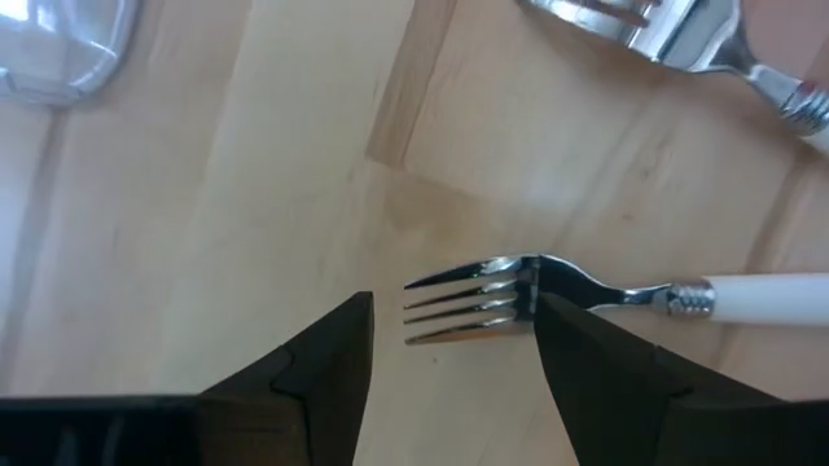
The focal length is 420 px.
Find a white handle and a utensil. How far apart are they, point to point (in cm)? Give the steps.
White handle: at (770, 299), depth: about 11.6 cm
Utensil: at (683, 33), depth: about 10.3 cm
Difference in the image plane: about 7.6 cm
Depth difference = 11.6 - 10.3 = 1.3 cm
Total distance = sqrt(difference in the image plane^2 + depth difference^2) = sqrt(7.6^2 + 1.3^2) = 7.7 cm
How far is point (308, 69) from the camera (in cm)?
12.0
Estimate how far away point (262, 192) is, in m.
0.125
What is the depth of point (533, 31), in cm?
11.5
